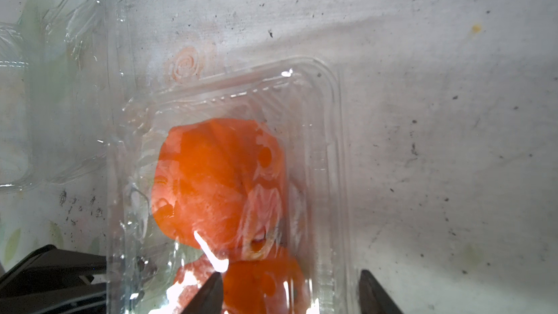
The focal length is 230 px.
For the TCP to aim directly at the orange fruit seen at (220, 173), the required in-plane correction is thirty-six millimetres left and twenty-eight millimetres up.
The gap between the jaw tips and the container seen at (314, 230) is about fifty-nine millimetres.
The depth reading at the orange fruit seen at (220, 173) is one hundred fourteen millimetres.
